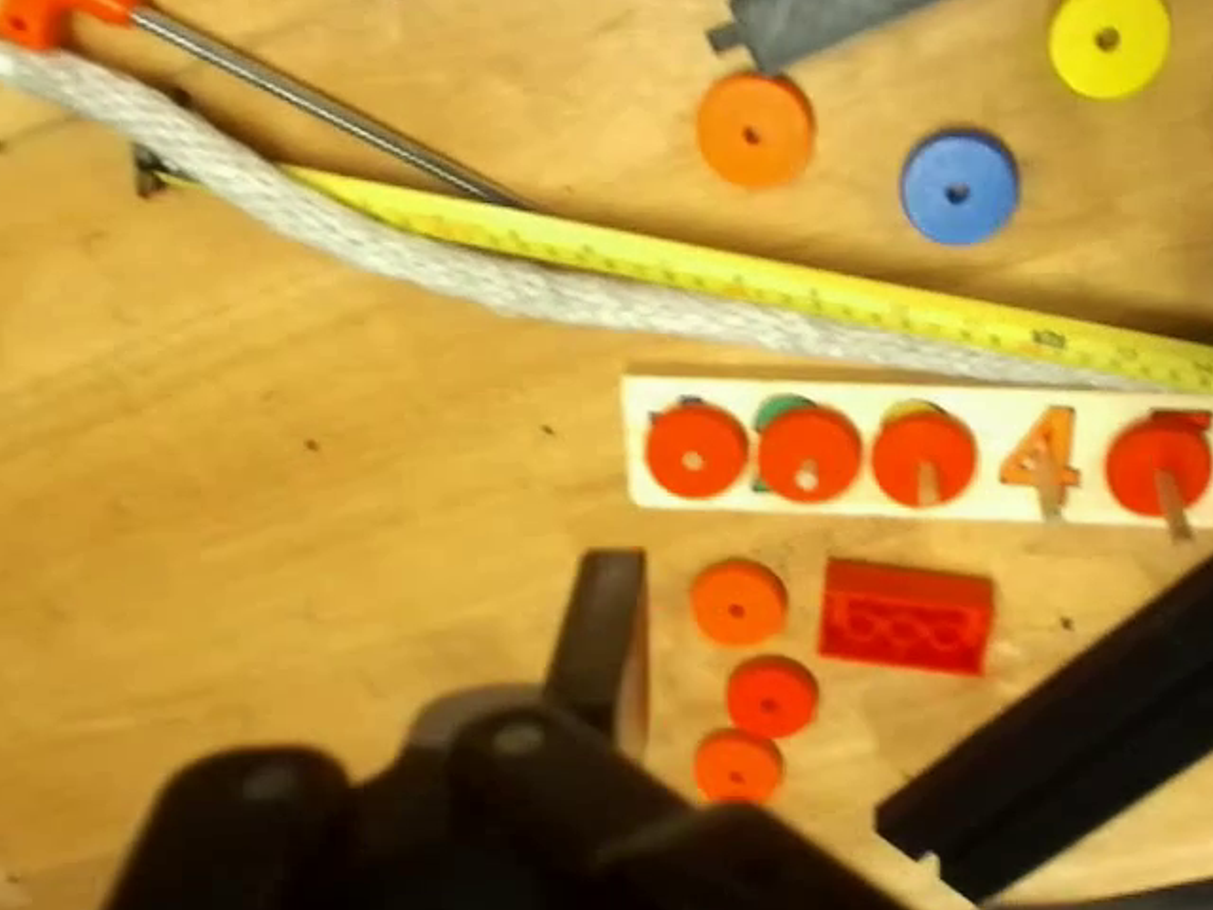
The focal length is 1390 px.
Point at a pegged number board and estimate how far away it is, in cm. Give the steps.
Position in the image: (887, 450)
Endpoints: (926, 515), (931, 386)
Apparent size = √((931 - 926)² + (515 - 386)²) = 129 px
Actual size ≈ 4.6 cm
Depth = focal length · actual size / apparent size = 1390 · 4.6 / 129 = 49.6 cm
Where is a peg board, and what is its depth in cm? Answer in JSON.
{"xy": [997, 412], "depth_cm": 48.5}
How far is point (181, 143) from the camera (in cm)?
44.5
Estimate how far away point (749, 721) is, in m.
0.57
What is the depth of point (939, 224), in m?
0.46
